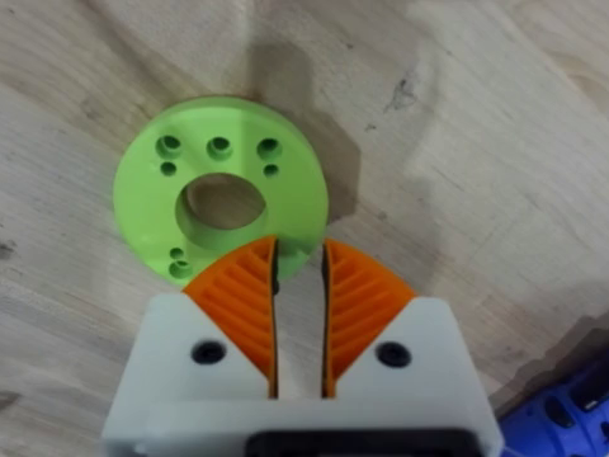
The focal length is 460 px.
Of the two, pixel <18, 27> and pixel <287, 375>, which is closest to the camera?

Pixel <18, 27>.

How far is pixel <490, 154> from where the picture was taken, in centimetres?

20.5 centimeters.

Tell me the distance from the viewpoint to pixel <1, 60>. I need it in centimetres.

16.2 centimeters.

Is pixel <161, 199> further away from the camera than pixel <114, 338>?

Nope.

How far off is pixel <226, 386> from whoever took this picture, in centimetres?

12.0 centimeters.

What's the straight distance from pixel <114, 338> over to pixel <490, 154>, in centimetres?

20.4 centimeters.

